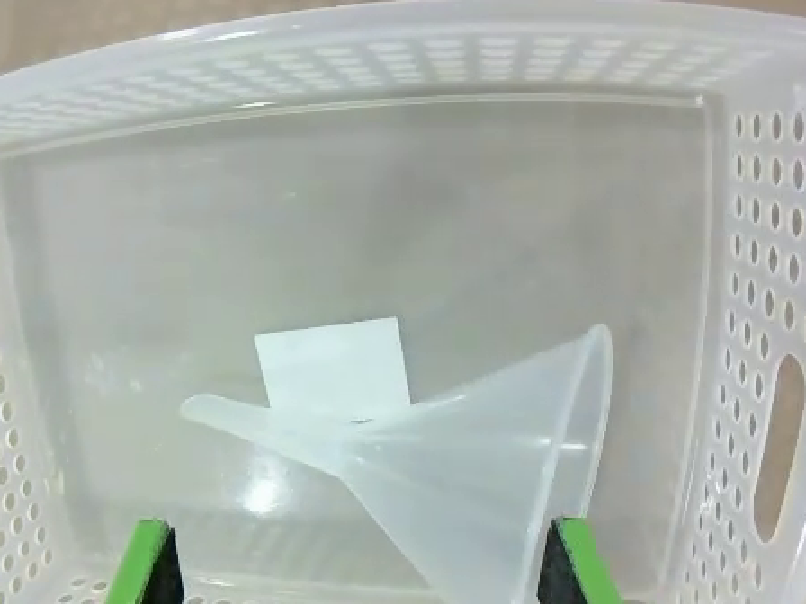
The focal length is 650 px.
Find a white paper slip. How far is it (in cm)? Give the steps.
Pixel: (333, 369)
Opposite edges: (265, 382), (404, 364)
Apparent size = √((404 - 265)² + (382 - 364)²) = 140 px
Real size ≈ 5.1 cm
Depth = focal length × real size / apparent size = 650 × 5.1 / 140 = 23.7 cm
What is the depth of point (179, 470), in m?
0.254
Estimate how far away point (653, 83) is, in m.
0.165
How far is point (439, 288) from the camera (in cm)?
21.0
